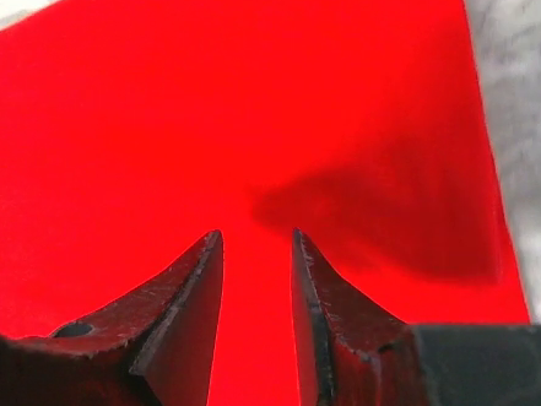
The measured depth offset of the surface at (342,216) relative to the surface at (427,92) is one inch.
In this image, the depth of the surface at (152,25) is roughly six inches.
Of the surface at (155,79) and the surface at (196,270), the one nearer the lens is the surface at (196,270).
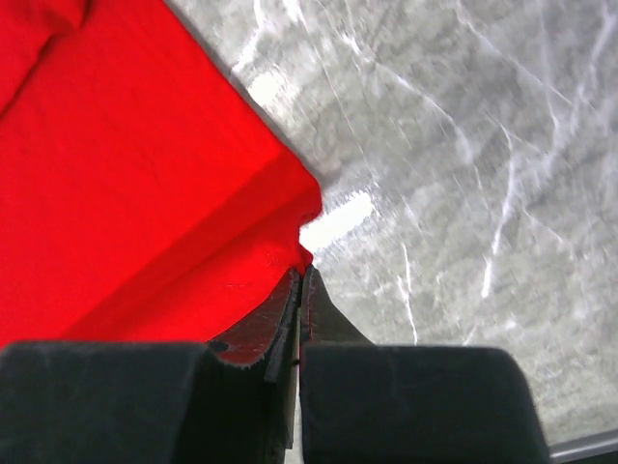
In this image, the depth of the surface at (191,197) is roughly nine inches.
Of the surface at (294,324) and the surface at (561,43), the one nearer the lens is the surface at (294,324).
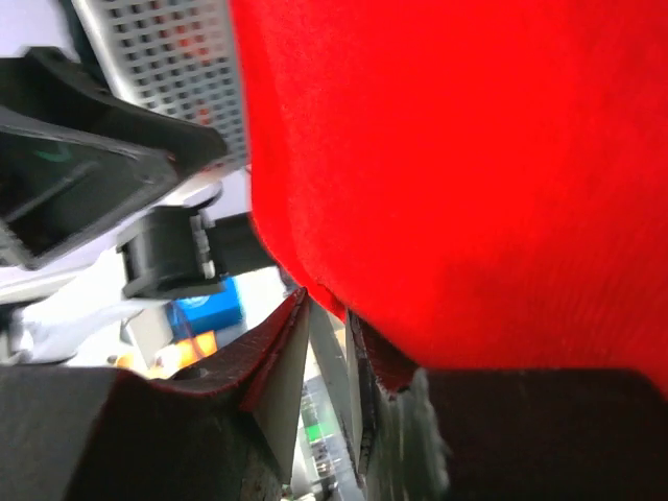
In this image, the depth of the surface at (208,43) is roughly thirteen inches.
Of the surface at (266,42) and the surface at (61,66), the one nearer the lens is the surface at (266,42).
